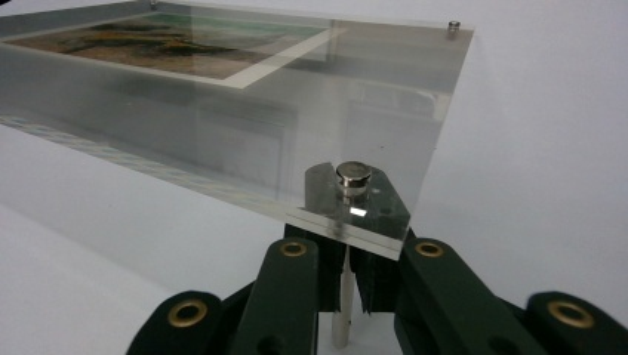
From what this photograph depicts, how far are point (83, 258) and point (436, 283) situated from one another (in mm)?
156

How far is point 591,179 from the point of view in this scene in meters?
0.147

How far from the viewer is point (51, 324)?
5.00 inches

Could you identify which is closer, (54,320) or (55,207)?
(54,320)

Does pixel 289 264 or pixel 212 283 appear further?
pixel 212 283

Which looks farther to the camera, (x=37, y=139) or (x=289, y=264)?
(x=37, y=139)

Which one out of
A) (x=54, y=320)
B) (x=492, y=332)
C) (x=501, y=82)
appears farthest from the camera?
(x=501, y=82)

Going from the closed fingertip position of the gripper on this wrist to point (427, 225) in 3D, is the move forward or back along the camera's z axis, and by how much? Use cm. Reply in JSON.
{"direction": "forward", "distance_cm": 2.8}

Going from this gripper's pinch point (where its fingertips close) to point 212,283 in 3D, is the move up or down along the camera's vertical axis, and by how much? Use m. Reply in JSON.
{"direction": "down", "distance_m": 0.037}

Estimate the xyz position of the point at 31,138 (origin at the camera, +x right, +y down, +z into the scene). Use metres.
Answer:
(-0.187, -0.026, 0.212)

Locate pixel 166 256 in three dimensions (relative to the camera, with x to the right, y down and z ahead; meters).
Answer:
(-0.066, 0.036, 0.143)

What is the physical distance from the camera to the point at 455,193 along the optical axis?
0.491ft

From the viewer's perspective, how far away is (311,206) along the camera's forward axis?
0.269 ft

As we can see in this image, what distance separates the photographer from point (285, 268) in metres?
0.064

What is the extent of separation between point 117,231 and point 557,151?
0.721ft

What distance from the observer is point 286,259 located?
2.65 inches

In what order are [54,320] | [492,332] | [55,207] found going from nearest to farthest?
1. [492,332]
2. [54,320]
3. [55,207]

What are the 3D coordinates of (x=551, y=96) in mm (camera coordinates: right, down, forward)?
(139, -47, 186)

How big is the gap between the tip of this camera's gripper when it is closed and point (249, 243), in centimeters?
5.4

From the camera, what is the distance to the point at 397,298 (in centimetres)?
7.4

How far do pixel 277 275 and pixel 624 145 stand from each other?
0.622 feet

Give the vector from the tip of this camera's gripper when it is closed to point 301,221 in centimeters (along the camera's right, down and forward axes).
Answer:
(-1.2, 0.4, -3.5)

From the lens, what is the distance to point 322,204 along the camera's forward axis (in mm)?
82

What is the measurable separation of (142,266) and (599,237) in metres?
0.191

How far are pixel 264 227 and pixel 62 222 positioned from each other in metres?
0.105

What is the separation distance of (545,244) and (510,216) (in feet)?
0.054

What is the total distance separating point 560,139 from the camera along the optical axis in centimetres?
16.4
